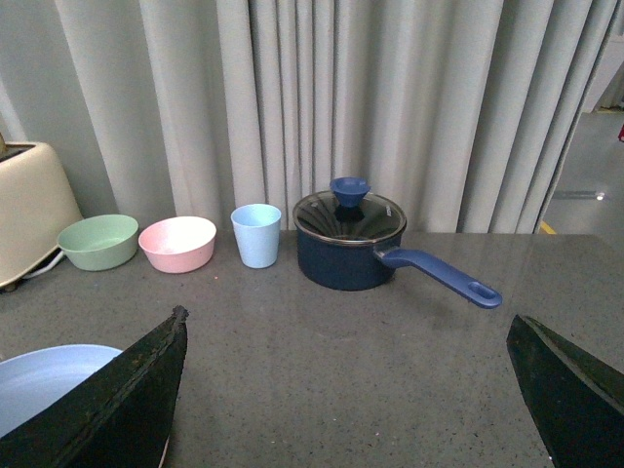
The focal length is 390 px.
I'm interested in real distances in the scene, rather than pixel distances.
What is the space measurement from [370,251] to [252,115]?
285 millimetres

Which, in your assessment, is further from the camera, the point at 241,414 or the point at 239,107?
the point at 239,107

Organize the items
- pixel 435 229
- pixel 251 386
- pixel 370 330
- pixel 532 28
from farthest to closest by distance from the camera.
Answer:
1. pixel 435 229
2. pixel 532 28
3. pixel 370 330
4. pixel 251 386

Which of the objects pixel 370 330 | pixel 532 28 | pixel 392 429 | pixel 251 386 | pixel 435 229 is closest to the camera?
pixel 392 429

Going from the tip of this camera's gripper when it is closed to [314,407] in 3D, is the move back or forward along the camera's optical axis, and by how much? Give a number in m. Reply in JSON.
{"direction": "forward", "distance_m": 0.293}

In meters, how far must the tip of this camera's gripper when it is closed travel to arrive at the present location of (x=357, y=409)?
0.33

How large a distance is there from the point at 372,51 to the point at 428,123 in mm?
155

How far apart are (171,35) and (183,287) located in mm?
364

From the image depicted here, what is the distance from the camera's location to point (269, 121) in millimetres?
618

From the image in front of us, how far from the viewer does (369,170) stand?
709 millimetres

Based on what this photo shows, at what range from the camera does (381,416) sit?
386 millimetres

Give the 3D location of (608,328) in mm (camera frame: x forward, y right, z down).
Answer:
(514, 396, 120)

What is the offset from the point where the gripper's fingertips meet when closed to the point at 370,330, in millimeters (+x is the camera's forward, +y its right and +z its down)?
(401, 66, 95)

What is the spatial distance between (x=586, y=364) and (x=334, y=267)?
1.552ft

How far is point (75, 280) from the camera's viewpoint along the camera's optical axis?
59.2 cm

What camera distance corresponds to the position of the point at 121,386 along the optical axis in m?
0.07

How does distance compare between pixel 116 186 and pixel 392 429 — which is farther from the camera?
pixel 116 186

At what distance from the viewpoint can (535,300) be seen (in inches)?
22.26

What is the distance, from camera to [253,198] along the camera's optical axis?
683 mm

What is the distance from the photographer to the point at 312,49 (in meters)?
0.57

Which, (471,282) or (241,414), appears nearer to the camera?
(241,414)

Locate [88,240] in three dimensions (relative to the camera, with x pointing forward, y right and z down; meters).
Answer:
(0.655, -0.381, 0.003)

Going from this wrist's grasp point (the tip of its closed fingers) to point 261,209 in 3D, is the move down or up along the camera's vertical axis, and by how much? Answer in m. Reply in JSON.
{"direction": "up", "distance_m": 0.072}

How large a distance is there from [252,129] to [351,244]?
25.7cm

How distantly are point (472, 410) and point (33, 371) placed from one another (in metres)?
0.46

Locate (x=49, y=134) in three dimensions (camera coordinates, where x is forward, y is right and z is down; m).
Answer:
(0.643, -0.440, -0.175)

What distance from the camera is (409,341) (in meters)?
0.48
